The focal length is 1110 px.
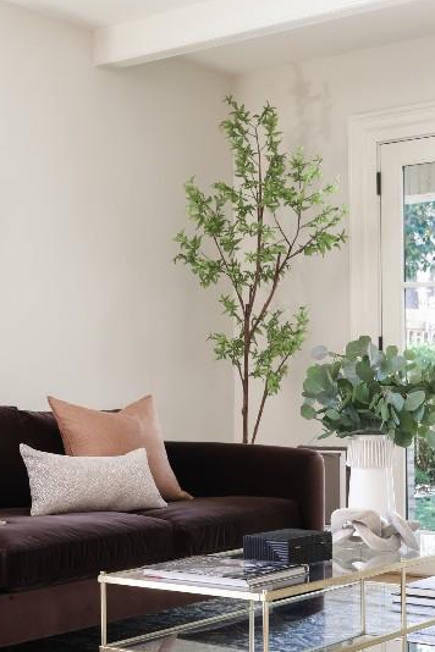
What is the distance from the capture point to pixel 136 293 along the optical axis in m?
5.35

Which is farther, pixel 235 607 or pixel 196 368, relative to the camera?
pixel 196 368

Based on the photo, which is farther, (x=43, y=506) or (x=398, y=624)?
(x=43, y=506)

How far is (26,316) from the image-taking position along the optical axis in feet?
15.7

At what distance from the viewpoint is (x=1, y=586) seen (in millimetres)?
3184

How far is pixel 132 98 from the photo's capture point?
5.38 m

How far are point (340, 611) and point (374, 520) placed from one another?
0.27m

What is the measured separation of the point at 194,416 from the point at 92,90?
1.69 metres

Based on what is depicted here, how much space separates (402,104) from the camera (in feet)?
17.7

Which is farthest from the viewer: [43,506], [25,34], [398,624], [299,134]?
[299,134]

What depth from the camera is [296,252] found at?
549 centimetres

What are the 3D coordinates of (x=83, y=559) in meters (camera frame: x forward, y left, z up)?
(3.39, 0.41, -0.72)

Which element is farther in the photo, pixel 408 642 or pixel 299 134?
pixel 299 134

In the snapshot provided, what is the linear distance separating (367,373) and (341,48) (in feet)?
8.92

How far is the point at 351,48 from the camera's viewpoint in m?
5.52

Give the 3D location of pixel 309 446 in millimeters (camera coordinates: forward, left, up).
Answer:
(5511, -462, -602)

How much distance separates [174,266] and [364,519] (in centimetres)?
269

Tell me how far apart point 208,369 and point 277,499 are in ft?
5.21

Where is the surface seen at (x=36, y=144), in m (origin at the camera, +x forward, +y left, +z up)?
(4.89, 0.79, 0.79)

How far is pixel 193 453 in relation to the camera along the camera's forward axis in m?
4.58

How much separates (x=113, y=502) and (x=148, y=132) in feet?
7.23

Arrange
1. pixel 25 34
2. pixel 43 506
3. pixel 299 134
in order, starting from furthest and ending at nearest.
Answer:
1. pixel 299 134
2. pixel 25 34
3. pixel 43 506

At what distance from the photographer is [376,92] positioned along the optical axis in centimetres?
549
